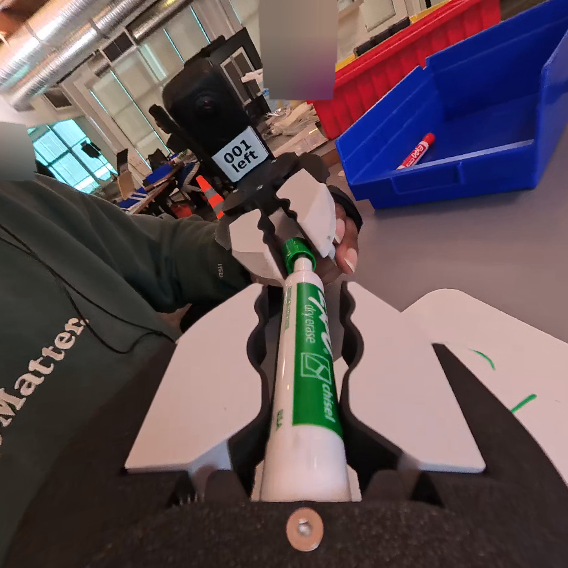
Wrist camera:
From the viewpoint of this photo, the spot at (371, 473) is 6.7 centimeters away.
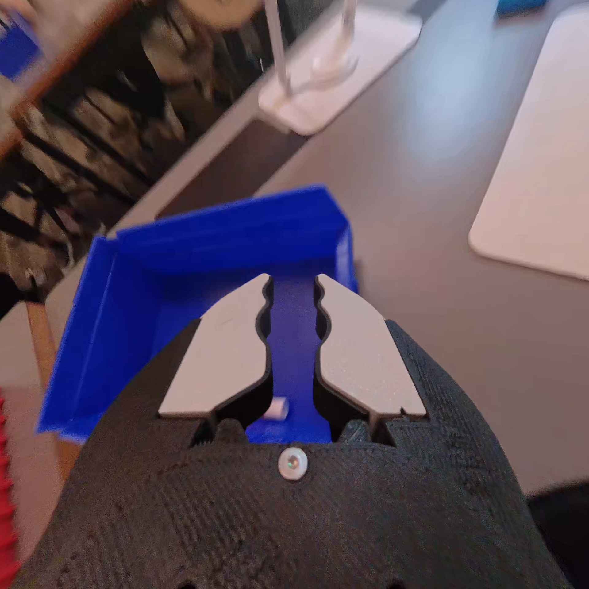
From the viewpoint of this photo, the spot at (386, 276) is 26.6 centimeters away.
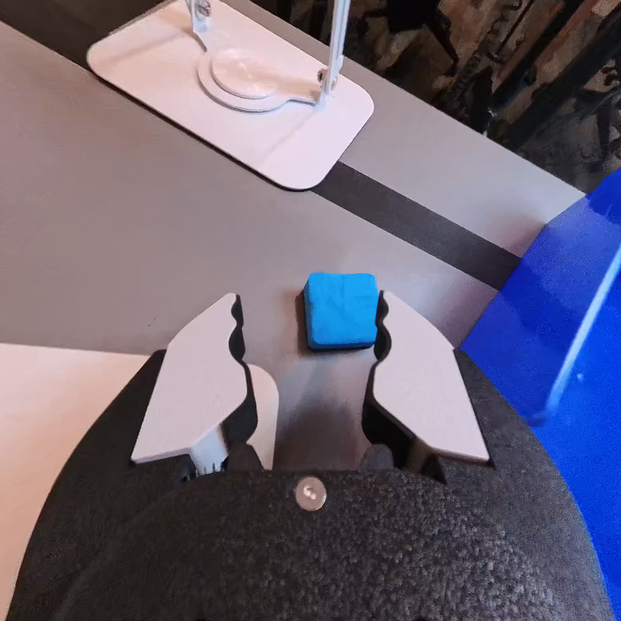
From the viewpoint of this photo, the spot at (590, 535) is 17.6 centimeters away.
